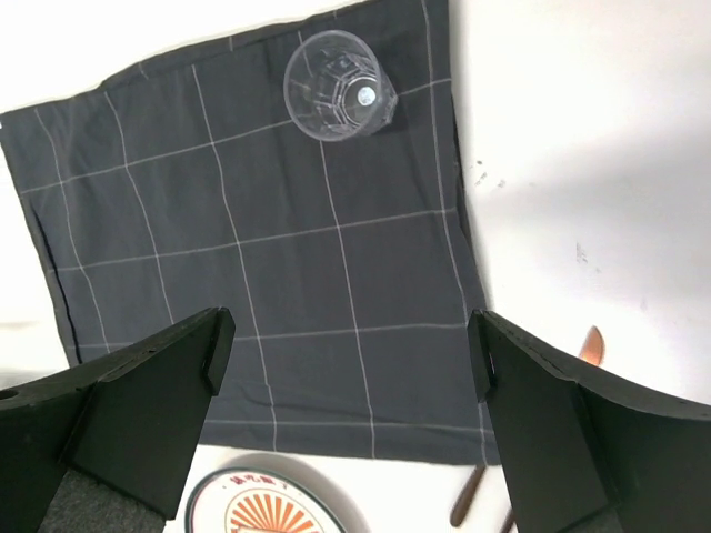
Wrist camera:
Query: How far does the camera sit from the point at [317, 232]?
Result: 36.0 centimetres
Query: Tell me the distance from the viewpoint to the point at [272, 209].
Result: 36.7 centimetres
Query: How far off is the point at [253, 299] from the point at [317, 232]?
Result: 9.1 centimetres
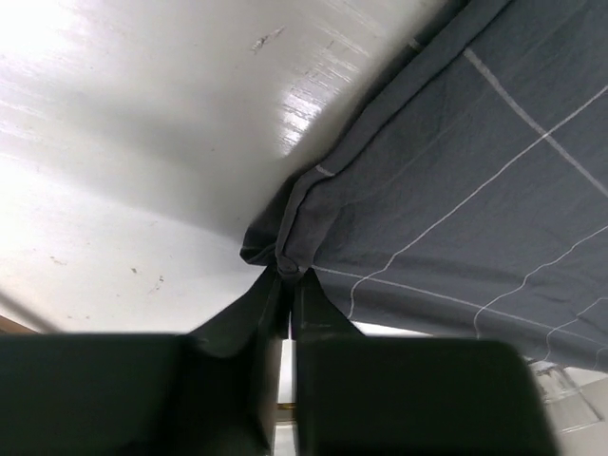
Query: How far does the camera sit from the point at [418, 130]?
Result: 11.5 centimetres
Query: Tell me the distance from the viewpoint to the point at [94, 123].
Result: 9.2 centimetres
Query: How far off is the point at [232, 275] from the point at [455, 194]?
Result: 9.5 centimetres
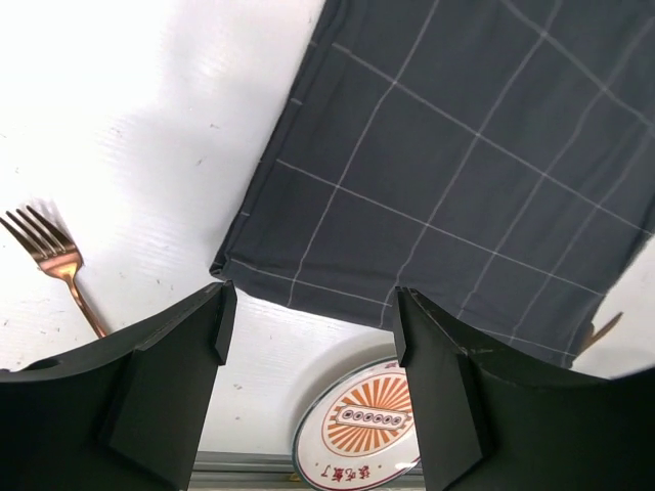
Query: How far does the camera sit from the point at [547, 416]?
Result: 5.0 centimetres
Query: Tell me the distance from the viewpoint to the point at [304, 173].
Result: 30.5 centimetres
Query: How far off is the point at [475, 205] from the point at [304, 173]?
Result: 17.2 centimetres
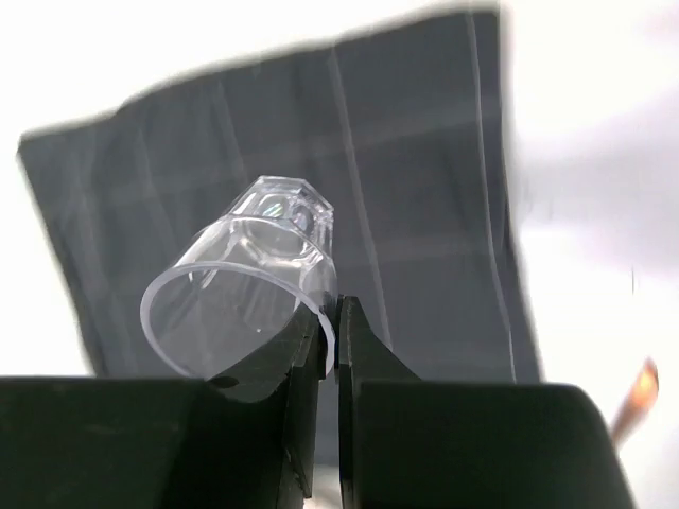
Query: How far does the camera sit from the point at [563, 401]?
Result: 3.3 centimetres
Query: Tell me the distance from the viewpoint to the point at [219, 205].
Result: 35.4 centimetres
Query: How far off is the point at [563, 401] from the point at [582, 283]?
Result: 28.9 centimetres
